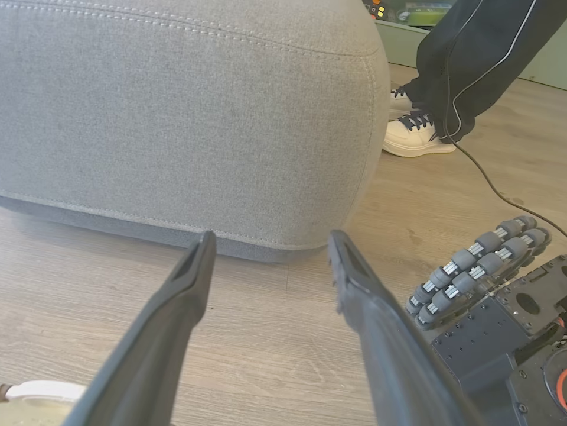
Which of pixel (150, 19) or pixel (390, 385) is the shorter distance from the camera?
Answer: Pixel (390, 385).
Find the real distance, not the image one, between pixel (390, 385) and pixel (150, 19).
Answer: 287mm.
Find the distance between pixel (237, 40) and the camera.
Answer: 230mm.
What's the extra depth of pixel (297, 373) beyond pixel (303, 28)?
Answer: 127mm.
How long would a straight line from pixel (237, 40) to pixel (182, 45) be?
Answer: 45mm.
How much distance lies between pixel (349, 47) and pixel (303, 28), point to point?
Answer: 44mm.
